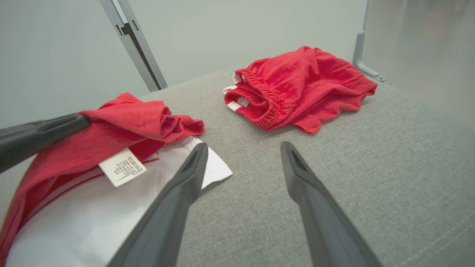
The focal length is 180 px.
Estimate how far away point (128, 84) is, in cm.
74.0
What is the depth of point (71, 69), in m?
0.646
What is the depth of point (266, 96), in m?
0.221
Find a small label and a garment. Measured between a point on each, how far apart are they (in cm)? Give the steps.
Small label: at (123, 167), depth ~ 15.3 cm
Garment: at (295, 87), depth ~ 22.4 cm
Gap across the image ~ 18.9 cm
Depth gap = 22.4 - 15.3 = 7.1 cm
Total distance = sqrt(gap across the image**2 + depth gap**2) = sqrt(18.9**2 + 7.1**2) = 20.2 cm
